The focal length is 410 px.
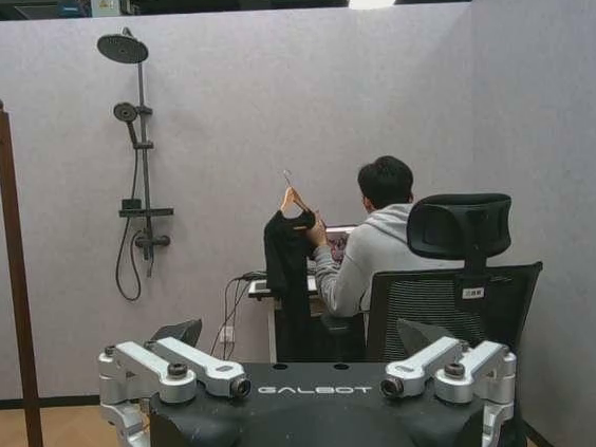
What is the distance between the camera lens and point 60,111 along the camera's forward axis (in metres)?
2.255

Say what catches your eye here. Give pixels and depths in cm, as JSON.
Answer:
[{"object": "garment", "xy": [287, 253], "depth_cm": 141.2}]

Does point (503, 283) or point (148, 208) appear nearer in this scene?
point (503, 283)

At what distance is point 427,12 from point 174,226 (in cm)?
182.6

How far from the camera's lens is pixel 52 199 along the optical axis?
89.59 inches

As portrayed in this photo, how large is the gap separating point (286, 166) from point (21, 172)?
148.2 centimetres

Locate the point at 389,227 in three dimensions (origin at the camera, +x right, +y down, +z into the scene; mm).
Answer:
(291, 15, 1340)

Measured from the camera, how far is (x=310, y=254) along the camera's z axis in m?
1.539

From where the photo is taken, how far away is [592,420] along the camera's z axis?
1570mm

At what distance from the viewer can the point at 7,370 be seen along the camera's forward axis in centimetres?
231.6

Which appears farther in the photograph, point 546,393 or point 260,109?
point 260,109

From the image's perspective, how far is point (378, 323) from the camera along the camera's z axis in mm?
1100

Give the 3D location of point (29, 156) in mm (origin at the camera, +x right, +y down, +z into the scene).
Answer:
(-1503, -373, 2260)

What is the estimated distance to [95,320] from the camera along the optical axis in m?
2.318

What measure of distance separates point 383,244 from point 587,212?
82.9 cm

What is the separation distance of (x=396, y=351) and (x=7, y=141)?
1512mm

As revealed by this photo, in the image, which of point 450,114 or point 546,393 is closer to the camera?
point 546,393

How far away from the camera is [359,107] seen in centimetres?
232.5
